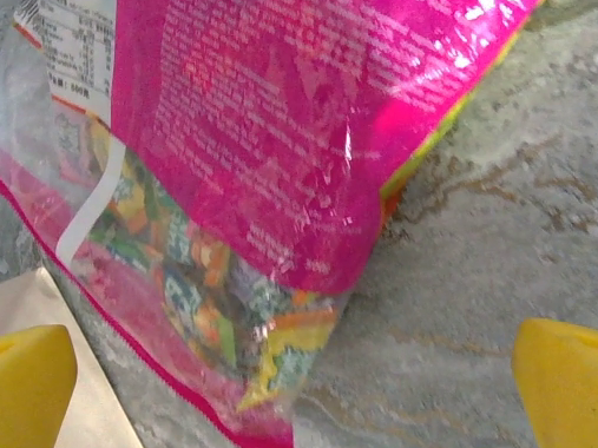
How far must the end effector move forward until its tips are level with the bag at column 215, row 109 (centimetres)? Around 6.2cm forward.
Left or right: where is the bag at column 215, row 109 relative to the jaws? Hmm, left.
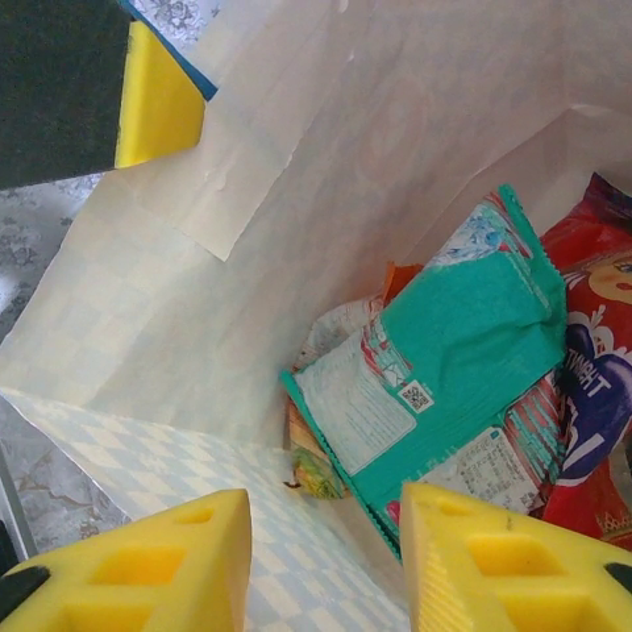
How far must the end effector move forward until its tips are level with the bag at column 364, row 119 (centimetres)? Around 17.0cm forward.
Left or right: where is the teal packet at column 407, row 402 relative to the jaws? Hmm, right.
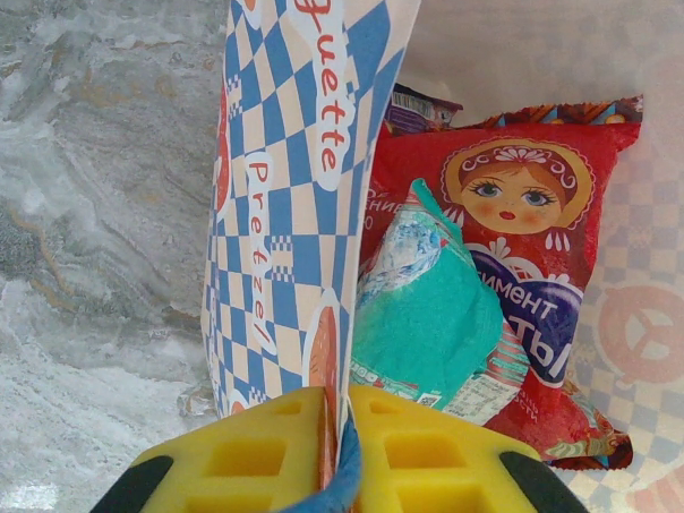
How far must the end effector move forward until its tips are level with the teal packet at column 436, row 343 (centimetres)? Around 7.4cm forward.
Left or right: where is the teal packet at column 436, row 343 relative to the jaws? Hmm, right.
